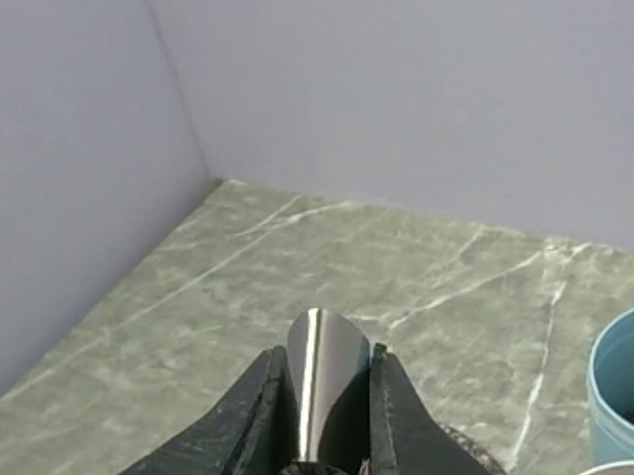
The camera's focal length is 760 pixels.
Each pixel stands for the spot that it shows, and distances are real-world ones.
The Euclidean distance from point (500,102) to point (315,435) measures 59.3 centimetres.
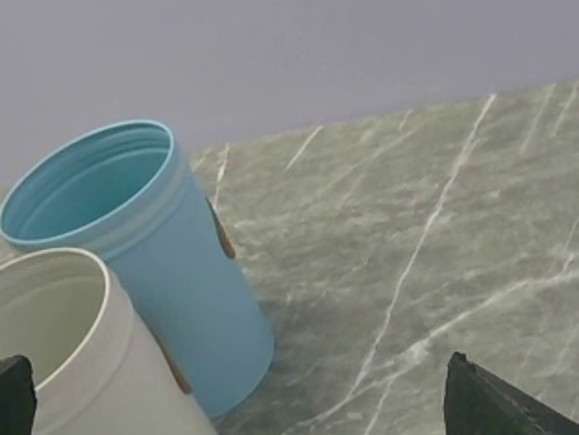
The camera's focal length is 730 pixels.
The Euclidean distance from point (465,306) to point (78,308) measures 22.7 centimetres.
